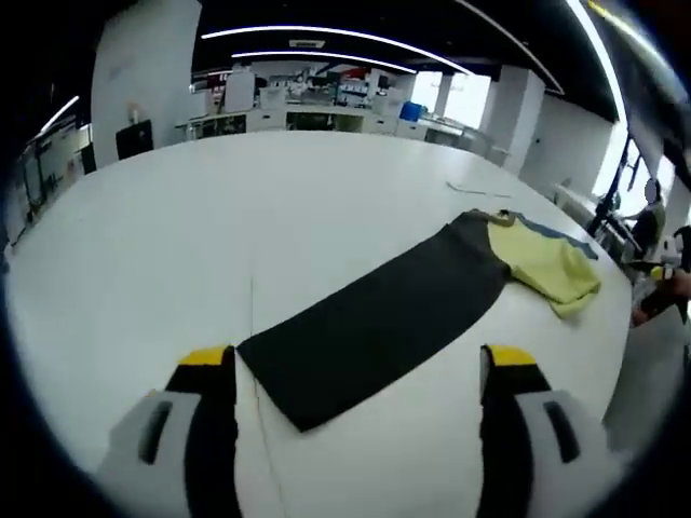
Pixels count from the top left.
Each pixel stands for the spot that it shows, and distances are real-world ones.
Distance (the point at [252, 421], the point at [451, 302]) ... 22 centimeters
proximity winner the point at [280, 122] vs the point at [252, 421] ... the point at [252, 421]
the point at [451, 302] or the point at [336, 94] farther away ... the point at [336, 94]
Euclidean distance the point at [306, 160] to the point at [280, 122] ... 180 centimeters
nearer of the point at [306, 160] and the point at [276, 113] ... the point at [306, 160]
Euclidean the point at [336, 94]–the point at [203, 168] ... 612 centimeters
the point at [203, 168] depth (from camera) ... 45 centimeters
